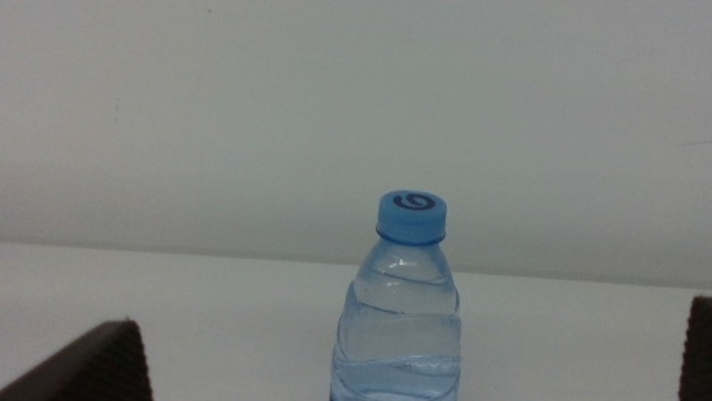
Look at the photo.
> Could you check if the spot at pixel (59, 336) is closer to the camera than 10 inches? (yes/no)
no
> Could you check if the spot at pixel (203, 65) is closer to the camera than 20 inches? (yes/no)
no
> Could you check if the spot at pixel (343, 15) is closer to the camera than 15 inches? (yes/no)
no
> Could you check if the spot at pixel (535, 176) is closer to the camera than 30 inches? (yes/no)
yes
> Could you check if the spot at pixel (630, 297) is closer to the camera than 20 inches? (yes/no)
no
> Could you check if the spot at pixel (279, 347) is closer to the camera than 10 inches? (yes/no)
no
